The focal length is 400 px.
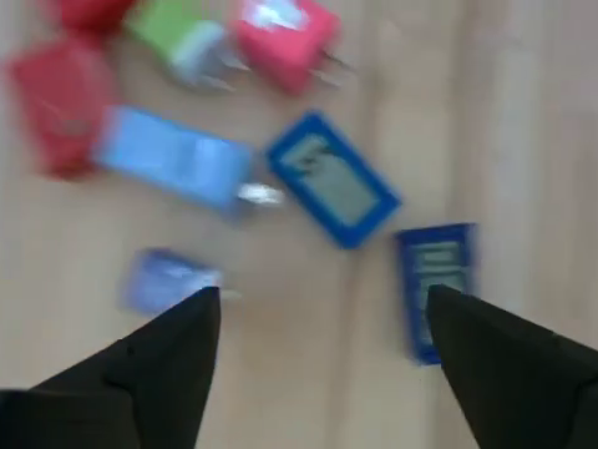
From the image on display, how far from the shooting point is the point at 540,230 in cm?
21.0

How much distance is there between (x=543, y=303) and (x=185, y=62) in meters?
0.211

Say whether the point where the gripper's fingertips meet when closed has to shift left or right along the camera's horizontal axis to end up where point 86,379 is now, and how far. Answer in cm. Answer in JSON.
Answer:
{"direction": "left", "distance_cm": 3.8}

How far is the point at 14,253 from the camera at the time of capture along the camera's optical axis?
7.57 inches

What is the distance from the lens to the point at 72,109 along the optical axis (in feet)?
0.561

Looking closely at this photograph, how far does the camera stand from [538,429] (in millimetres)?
67

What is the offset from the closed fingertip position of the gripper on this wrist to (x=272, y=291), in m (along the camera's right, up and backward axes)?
(-0.020, -0.013, -0.089)

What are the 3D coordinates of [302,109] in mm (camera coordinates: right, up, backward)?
(1, 60, -210)

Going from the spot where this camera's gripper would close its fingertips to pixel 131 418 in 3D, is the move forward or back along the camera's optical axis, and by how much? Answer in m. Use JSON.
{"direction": "back", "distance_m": 0.052}

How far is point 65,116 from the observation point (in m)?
0.170

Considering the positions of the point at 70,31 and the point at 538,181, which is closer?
the point at 70,31

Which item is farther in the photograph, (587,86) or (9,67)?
(587,86)

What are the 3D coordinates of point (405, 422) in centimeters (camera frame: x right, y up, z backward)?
(5.1, -9.5, -19.5)

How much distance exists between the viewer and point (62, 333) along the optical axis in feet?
0.622

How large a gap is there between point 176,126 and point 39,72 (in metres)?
0.073

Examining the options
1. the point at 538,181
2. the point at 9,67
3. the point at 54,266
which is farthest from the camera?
the point at 538,181

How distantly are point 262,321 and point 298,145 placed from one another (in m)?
0.087

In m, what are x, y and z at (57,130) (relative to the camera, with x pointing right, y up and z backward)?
(-0.104, 0.041, -0.170)

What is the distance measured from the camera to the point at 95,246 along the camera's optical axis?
7.69 inches

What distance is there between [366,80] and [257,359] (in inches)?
6.03

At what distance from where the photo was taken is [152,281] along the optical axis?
6.23 inches

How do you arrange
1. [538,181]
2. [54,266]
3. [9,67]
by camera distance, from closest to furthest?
[9,67] < [54,266] < [538,181]

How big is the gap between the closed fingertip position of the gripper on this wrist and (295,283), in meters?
0.091

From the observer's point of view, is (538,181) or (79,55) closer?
(79,55)

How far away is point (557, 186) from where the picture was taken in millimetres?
214

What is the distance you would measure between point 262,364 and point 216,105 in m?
0.132

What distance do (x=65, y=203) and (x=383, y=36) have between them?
186 millimetres
